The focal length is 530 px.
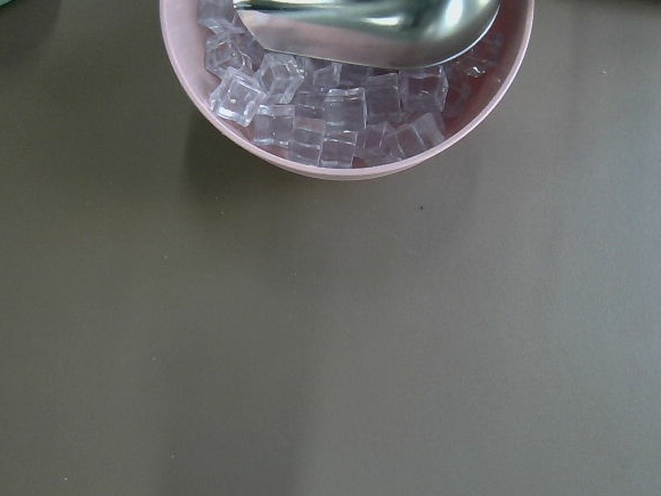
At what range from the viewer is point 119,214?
36.7 cm

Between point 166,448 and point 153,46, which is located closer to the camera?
point 166,448

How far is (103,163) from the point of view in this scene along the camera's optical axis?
372mm

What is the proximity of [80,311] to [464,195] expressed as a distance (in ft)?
0.899

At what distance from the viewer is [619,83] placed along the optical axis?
0.369m

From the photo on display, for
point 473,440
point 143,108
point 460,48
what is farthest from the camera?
point 143,108

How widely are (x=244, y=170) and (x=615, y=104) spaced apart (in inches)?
10.37

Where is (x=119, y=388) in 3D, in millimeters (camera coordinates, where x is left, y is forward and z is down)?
(141, 351, 94)

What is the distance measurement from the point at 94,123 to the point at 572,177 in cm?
33.7

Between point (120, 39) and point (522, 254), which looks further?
point (120, 39)

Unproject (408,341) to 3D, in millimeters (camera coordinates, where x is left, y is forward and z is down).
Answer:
(-52, 350, 62)

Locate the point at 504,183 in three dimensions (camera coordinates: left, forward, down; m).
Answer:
(-0.119, 0.362, -0.045)

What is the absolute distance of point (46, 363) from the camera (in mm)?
355

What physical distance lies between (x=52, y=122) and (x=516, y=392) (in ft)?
1.216

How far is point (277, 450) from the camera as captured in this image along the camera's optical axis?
1.125 ft

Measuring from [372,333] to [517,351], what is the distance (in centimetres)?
9.7

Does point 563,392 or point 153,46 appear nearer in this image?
point 563,392

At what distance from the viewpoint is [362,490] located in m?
0.338

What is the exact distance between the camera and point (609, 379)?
1.124 feet

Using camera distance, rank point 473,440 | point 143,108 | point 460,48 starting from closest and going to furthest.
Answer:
1. point 460,48
2. point 473,440
3. point 143,108

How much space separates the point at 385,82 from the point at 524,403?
22.2cm

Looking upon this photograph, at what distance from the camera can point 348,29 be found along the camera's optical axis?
28.4 centimetres

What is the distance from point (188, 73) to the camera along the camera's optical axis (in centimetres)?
29.4
